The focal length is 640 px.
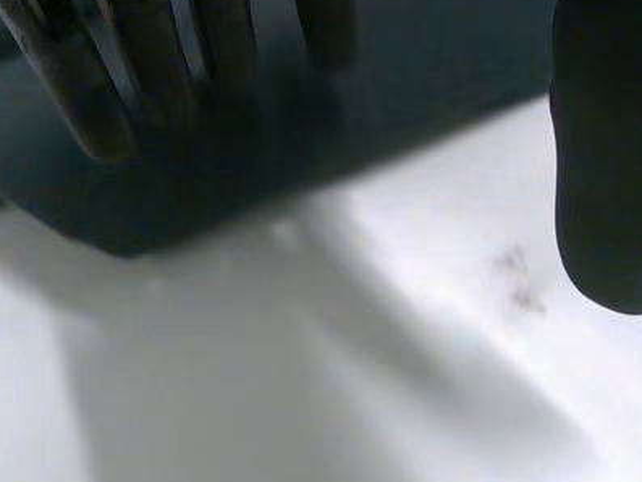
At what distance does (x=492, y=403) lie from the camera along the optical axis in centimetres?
23.0

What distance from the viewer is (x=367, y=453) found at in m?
0.223

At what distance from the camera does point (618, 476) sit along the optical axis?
21.0cm

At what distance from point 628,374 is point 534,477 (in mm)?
56

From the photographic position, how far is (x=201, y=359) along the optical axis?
0.830 ft

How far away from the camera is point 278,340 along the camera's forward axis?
256mm

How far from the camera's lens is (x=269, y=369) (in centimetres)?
24.8

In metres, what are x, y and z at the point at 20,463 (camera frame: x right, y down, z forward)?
(-0.111, 0.082, 0.232)

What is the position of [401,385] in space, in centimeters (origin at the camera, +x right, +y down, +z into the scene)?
(3.0, 5.4, 23.8)

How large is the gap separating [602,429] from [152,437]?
0.161 meters

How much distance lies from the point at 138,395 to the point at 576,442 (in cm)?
16.2

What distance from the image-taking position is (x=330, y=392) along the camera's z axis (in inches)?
9.42

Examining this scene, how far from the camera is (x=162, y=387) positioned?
24.7cm

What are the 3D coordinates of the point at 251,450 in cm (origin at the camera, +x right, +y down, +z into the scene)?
(-2.5, 7.5, 22.8)

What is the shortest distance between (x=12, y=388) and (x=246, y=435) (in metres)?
0.099

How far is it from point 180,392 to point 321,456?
61mm

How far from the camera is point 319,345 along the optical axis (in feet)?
0.828

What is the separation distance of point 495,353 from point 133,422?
0.140m
